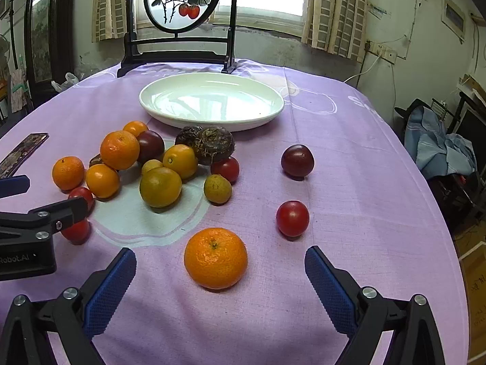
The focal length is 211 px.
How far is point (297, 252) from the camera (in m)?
0.17
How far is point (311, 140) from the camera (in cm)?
30.7
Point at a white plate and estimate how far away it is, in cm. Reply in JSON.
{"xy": [212, 102], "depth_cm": 37.3}
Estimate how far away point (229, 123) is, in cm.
26.2
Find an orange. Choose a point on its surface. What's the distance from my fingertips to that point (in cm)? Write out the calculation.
Where the fingertips would meet: pixel (223, 247), depth ≈ 12.9 cm
Orange: pixel (215, 258), depth ≈ 13.1 cm
Forward = object depth - fingertip depth = 13.1 - 12.9 = 0.2 cm
Right of the fingertips ≈ -0.5 cm
Down from the fingertips ≈ 0.8 cm
Straight-line distance = √(forward² + right² + down²) = √(0.2² + (-0.5)² + 0.8²) = 1.0 cm
